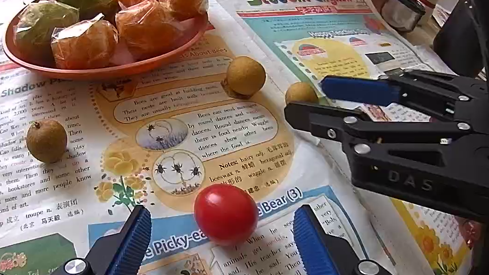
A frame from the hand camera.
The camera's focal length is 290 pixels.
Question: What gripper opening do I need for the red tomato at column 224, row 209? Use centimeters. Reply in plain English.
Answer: Measured across, the red tomato at column 224, row 209 comes to 2.8 centimeters.

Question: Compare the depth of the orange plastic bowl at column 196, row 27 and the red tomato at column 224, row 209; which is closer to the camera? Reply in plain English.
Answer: Measured from the camera, the closer of the orange plastic bowl at column 196, row 27 and the red tomato at column 224, row 209 is the red tomato.

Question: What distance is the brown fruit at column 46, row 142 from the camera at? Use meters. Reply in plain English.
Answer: Relative to the camera, the brown fruit at column 46, row 142 sits at a depth of 0.127 meters.

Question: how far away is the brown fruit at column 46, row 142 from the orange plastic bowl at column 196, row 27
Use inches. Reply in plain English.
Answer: Measured in 3D, the distance from the orange plastic bowl at column 196, row 27 to the brown fruit at column 46, row 142 is 4.9 inches.

